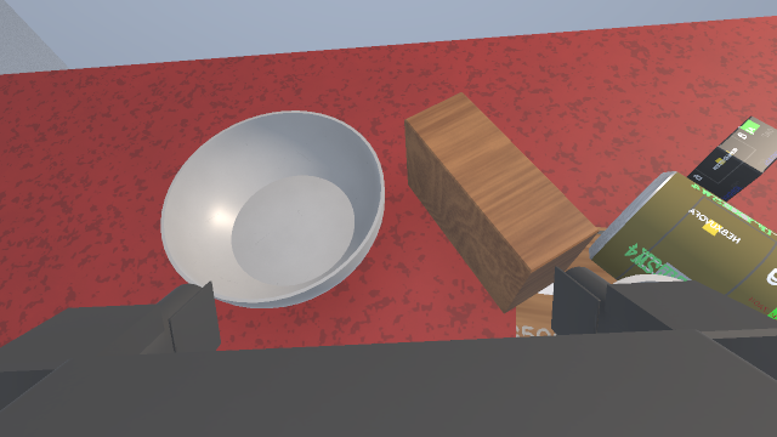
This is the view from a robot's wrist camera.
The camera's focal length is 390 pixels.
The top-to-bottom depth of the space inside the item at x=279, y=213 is 43 millimetres.
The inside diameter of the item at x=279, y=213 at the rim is 132 millimetres.
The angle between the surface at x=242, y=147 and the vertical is 18 deg.
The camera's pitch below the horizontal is 60 deg.
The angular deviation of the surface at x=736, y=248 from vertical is 79 deg.
